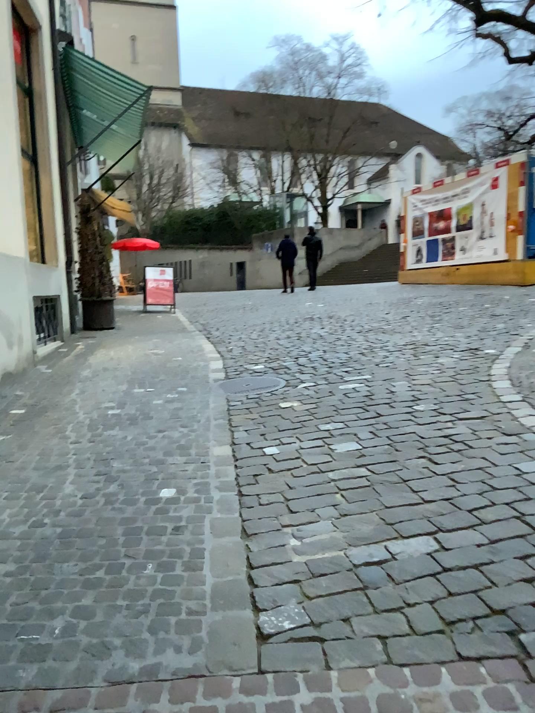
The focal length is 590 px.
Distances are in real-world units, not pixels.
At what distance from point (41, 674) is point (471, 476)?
88.5 inches

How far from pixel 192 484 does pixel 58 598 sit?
1.10 metres

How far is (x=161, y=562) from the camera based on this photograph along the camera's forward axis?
2.41 metres

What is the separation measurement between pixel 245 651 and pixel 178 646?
22cm

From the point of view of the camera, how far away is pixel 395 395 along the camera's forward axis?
481cm

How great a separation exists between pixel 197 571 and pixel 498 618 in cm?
112

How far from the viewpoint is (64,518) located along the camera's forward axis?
112 inches

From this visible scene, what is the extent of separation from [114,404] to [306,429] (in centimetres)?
169

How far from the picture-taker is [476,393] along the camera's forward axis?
4.73 metres

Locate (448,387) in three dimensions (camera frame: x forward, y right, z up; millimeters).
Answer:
(4945, 1526, -322)

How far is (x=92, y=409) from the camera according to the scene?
470 cm

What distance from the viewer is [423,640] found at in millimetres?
1905

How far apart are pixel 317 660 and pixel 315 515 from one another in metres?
0.98

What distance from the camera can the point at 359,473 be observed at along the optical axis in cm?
327

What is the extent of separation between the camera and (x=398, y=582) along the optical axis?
7.27ft

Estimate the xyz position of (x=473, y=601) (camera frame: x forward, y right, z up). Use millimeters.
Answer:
(2092, 734, -896)

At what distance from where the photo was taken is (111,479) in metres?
3.30

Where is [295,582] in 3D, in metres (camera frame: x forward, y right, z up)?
(2.25, 0.11, -0.89)
